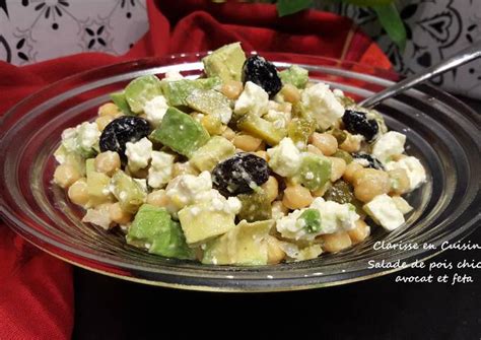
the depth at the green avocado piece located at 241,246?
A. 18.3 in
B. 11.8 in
B. 11.8 in
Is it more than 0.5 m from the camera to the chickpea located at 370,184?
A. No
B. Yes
A. No
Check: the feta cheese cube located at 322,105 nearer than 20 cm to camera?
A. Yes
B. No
B. No
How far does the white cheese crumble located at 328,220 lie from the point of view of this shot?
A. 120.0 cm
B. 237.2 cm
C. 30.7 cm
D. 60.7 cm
C. 30.7 cm
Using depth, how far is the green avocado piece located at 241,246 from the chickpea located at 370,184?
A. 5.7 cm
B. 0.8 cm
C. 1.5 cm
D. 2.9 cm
A. 5.7 cm
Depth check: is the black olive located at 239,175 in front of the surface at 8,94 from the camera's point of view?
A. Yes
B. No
A. Yes
